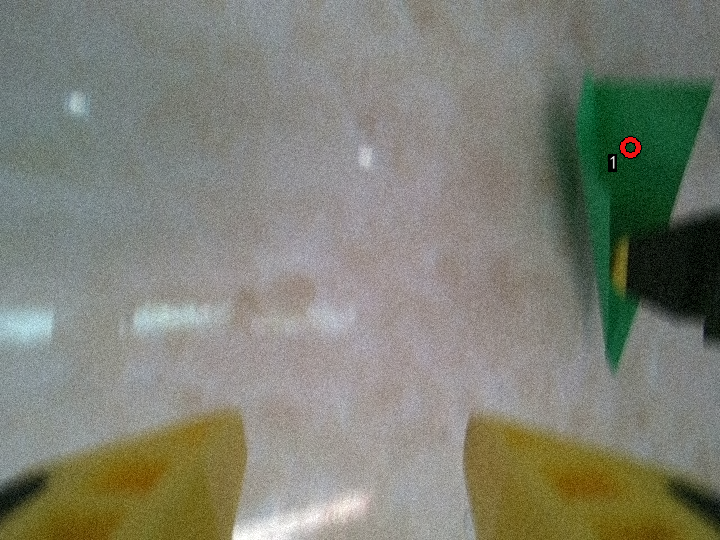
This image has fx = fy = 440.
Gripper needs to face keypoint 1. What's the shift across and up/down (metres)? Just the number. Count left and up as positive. -0.182, +0.019
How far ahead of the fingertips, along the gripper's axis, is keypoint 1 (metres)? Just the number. 0.230
